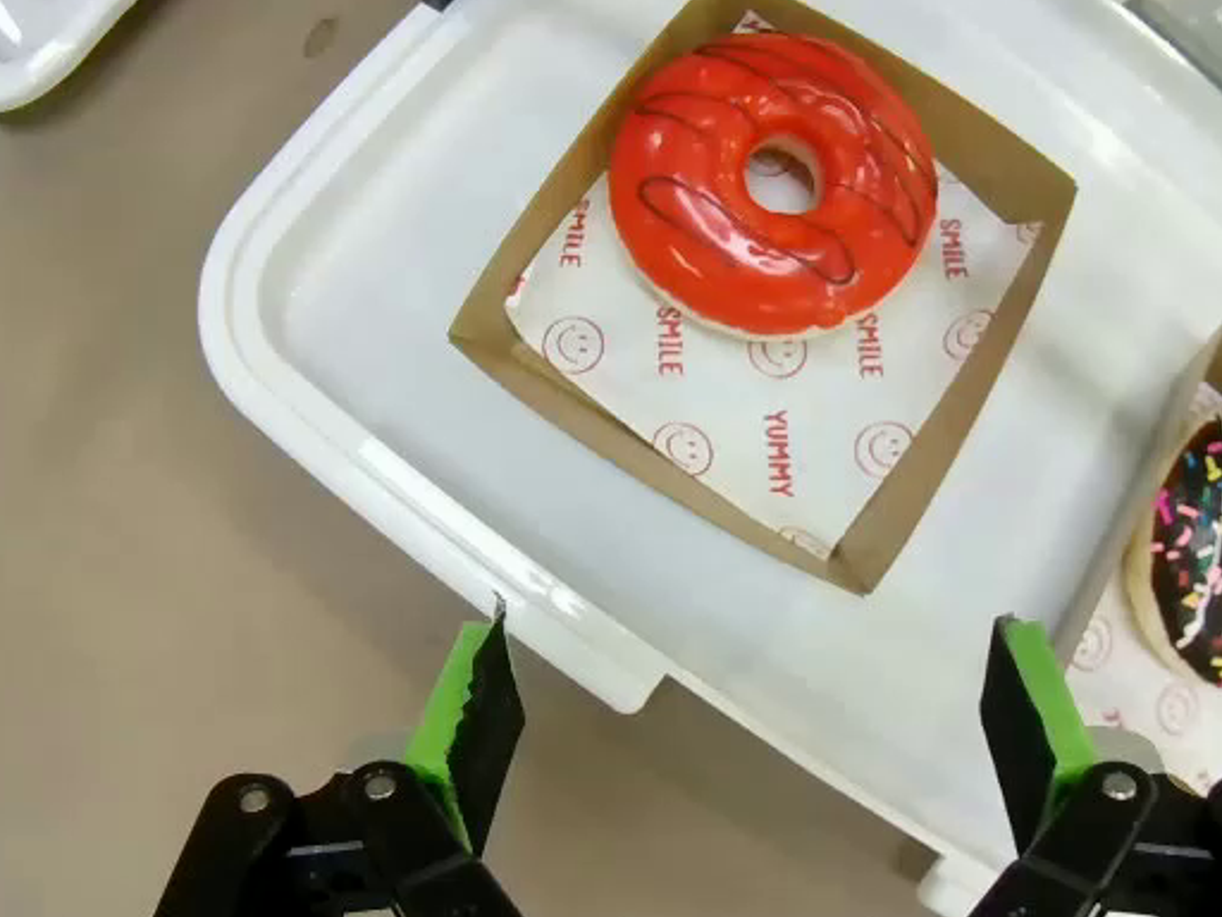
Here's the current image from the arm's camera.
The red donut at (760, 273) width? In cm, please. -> Around 8.7 cm
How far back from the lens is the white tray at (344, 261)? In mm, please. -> Around 236 mm
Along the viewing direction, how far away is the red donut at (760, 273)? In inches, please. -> Around 8.8 in
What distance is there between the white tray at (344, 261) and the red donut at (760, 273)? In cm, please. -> Around 12.3 cm
